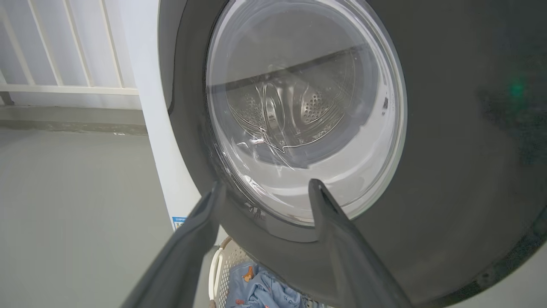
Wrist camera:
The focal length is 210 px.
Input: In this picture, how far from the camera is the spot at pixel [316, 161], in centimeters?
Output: I'd say 48.3 centimeters.
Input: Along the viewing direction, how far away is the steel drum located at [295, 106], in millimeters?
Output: Around 448 millimeters.
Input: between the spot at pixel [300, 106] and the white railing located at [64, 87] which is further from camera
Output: Looks like the white railing located at [64, 87].
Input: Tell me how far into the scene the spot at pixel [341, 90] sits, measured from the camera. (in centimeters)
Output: 42.2 centimeters or so.
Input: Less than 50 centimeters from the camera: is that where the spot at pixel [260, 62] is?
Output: Yes.
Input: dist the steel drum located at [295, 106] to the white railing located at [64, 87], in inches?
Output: About 56.3 inches, straight-line.
